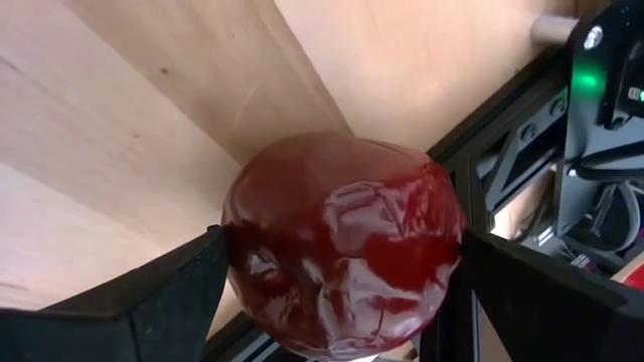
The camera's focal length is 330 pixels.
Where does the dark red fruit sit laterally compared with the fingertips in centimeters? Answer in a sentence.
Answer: The sideways correction needed to align the end effector with the dark red fruit is 0.5 centimeters to the left.
